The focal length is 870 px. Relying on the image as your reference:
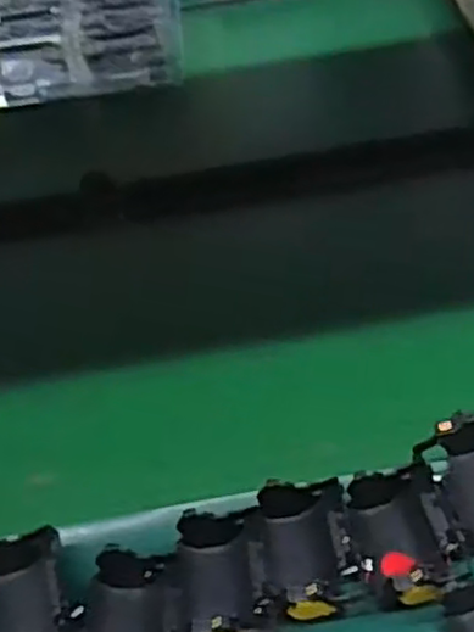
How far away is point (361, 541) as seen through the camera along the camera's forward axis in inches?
17.84

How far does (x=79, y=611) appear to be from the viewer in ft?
1.458

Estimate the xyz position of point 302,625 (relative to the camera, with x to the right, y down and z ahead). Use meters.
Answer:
(0.035, 0.164, 0.443)

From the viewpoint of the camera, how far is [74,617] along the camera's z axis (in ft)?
1.452

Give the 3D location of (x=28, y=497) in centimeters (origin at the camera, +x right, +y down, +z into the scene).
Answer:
(-13.2, 11.5, 54.5)

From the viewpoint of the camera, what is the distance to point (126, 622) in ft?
1.446

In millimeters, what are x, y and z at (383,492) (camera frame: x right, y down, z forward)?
(82, 100, 478)

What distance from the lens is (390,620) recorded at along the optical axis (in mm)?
443

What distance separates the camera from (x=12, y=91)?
82.3cm

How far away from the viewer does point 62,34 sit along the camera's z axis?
0.872 meters

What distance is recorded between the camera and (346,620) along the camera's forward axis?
1.456 ft

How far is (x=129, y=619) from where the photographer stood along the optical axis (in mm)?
442
